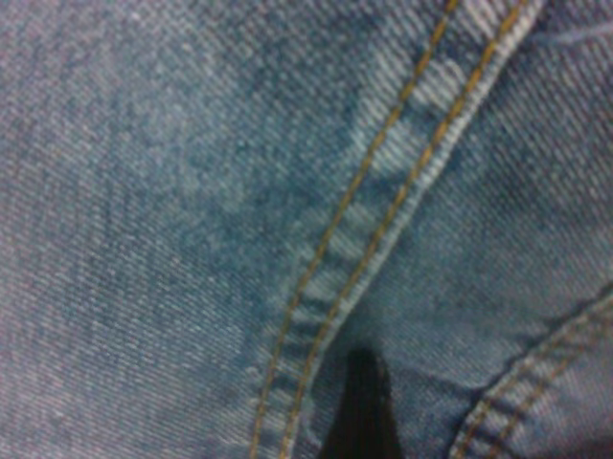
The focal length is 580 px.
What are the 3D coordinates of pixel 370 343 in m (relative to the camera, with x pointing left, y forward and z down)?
(-0.014, 0.117, 0.022)

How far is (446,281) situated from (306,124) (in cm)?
4.0

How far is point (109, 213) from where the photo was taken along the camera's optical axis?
0.11 m

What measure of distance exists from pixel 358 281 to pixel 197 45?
2.03 inches

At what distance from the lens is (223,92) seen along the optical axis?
0.10 m

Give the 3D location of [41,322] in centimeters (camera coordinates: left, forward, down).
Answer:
(5.2, 11.7, 1.8)

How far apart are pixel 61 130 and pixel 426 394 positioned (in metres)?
0.08

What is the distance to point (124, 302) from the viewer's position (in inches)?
4.55

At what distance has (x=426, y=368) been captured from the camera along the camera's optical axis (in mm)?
119

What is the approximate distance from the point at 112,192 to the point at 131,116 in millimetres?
15

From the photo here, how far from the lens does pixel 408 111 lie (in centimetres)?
10.3

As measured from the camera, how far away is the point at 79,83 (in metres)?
0.10

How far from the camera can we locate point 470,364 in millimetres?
119

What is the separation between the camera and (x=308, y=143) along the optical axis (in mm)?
105

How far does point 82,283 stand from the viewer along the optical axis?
114mm

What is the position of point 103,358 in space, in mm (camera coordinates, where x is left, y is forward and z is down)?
(40, 120, 25)

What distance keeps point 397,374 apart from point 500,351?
23 millimetres

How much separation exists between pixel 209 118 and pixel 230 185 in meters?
0.01
